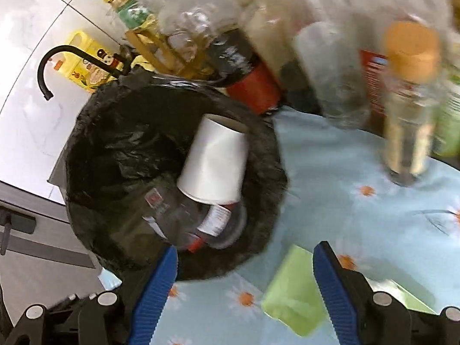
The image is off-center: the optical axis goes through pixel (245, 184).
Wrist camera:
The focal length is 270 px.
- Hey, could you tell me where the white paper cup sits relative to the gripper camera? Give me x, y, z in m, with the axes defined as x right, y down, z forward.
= (-0.032, -0.014, 0.289)
